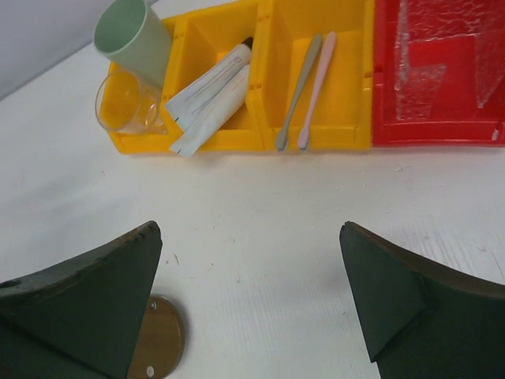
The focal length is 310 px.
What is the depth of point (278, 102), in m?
0.37
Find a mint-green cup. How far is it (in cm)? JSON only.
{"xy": [132, 45], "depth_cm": 35.4}
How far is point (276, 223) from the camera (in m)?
0.38
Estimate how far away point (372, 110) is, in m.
0.30
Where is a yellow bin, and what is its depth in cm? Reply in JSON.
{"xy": [282, 25], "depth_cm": 38.0}
